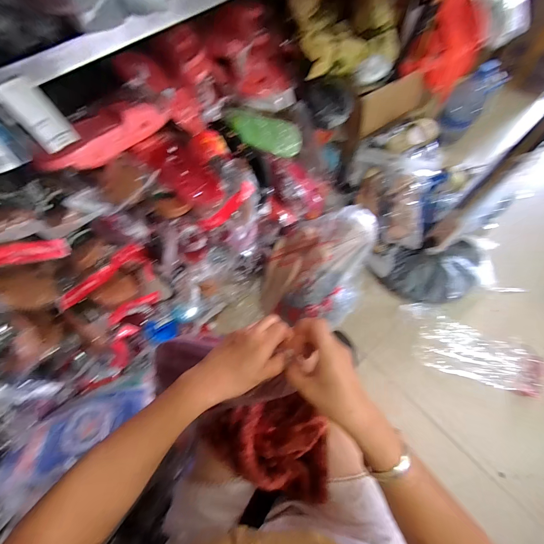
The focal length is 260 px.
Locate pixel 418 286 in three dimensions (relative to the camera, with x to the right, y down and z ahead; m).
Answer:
(0.530, 0.052, 0.929)

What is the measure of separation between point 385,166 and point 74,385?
3.858 feet

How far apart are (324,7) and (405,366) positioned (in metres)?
1.29

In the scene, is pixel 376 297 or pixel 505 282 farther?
pixel 505 282

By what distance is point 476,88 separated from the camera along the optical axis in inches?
43.50

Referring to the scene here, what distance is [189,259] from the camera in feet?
2.30

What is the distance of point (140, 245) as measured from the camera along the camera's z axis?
0.57 m

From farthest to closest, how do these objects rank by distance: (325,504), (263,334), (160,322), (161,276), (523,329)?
1. (523,329)
2. (160,322)
3. (161,276)
4. (325,504)
5. (263,334)

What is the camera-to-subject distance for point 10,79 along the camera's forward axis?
0.33 m

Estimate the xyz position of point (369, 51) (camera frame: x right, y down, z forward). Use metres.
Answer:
(0.328, -0.746, 0.867)

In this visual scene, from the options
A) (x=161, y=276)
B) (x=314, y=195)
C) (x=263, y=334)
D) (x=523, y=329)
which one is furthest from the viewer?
(x=523, y=329)

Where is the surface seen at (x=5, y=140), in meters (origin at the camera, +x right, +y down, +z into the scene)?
(-0.359, -0.177, 0.346)

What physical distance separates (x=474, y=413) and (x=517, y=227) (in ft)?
2.48

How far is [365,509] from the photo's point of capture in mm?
374

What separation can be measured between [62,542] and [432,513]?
0.35 m

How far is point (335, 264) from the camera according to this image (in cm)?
81.6

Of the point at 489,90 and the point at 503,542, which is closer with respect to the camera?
the point at 503,542

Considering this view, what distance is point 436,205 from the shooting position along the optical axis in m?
0.88

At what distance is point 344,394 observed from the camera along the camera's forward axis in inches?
11.06

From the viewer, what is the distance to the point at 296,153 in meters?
0.87

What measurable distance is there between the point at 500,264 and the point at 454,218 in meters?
0.68

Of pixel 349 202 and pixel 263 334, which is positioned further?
pixel 349 202

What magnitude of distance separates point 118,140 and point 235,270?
457 mm
